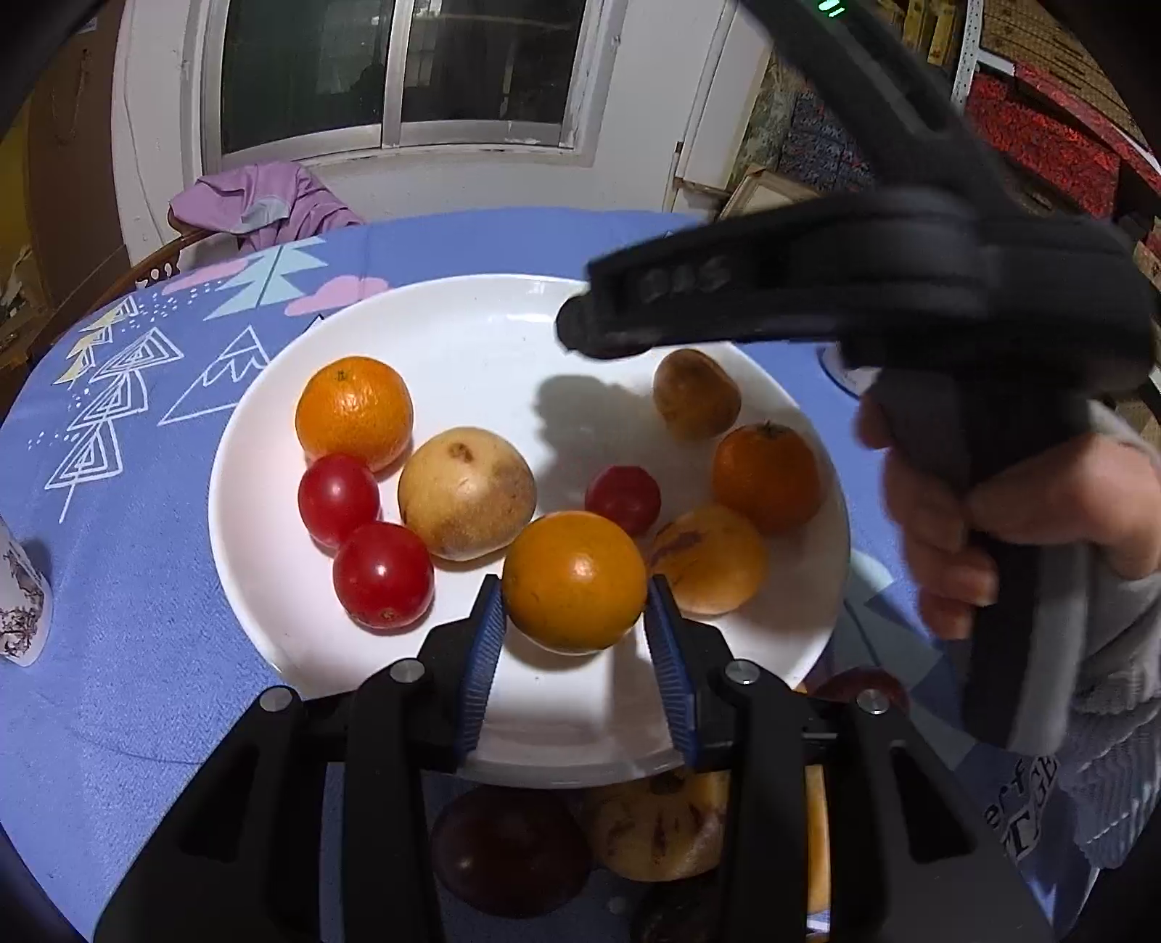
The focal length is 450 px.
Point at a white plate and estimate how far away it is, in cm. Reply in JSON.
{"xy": [247, 581], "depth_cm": 10.1}
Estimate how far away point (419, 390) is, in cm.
20.4
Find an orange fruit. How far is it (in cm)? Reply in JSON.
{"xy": [574, 581], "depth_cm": 10.0}
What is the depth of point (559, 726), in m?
0.109
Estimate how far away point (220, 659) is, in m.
0.110
